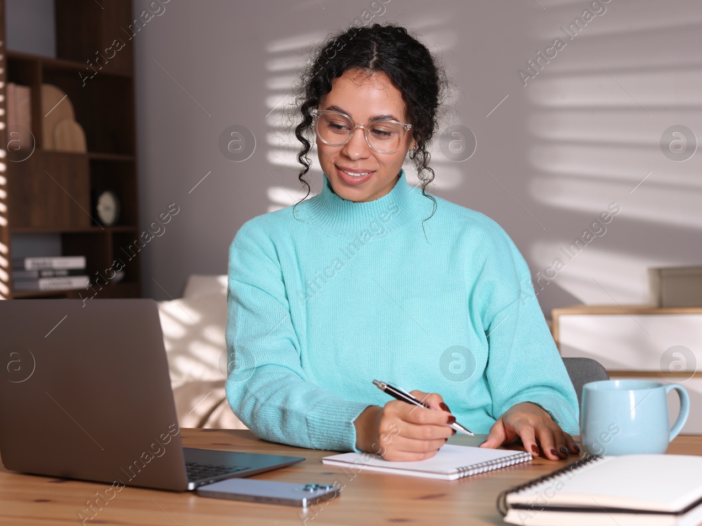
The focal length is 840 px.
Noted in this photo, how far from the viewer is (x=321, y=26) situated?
4.30 meters

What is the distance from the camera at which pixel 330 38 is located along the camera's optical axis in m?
1.81

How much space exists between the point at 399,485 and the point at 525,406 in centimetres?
43

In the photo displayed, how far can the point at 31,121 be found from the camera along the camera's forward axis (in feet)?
13.2

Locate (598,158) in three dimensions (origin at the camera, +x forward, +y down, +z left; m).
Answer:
(3.83, -0.48, -1.12)

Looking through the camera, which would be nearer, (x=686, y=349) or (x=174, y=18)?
(x=686, y=349)

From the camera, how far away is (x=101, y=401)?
3.39 ft

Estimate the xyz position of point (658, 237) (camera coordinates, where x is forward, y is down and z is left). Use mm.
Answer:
(3743, -111, -1361)

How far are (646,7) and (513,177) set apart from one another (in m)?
0.95

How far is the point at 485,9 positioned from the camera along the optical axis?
13.1 feet

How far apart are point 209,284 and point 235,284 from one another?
2467 millimetres

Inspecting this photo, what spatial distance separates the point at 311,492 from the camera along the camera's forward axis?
0.95 meters

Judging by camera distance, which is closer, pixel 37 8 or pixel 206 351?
pixel 206 351

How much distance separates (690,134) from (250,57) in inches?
87.0

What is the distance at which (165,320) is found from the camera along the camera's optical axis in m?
3.80

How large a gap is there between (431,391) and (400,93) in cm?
58

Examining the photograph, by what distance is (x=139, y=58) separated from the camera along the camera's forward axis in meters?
4.71

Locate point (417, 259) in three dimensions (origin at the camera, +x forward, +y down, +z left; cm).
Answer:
(166, -1, -13)

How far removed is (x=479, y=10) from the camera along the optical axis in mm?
3994

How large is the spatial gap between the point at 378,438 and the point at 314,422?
0.51ft

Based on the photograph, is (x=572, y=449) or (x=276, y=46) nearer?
(x=572, y=449)

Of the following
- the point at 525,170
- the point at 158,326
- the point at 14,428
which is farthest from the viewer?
the point at 525,170

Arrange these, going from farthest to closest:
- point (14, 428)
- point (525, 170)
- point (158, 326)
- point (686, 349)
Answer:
1. point (525, 170)
2. point (686, 349)
3. point (14, 428)
4. point (158, 326)
